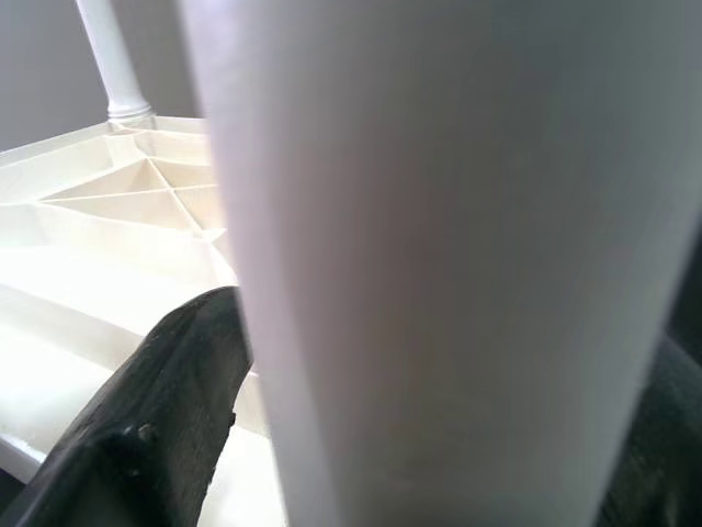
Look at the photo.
From the surface at (166, 365) to the surface at (637, 475) it is 3 inches.
The surface at (180, 323) lies at a distance from the surface at (646, 456) of about 3 inches.
Judging by eye, the surface at (180, 323) is 3 inches from the camera.
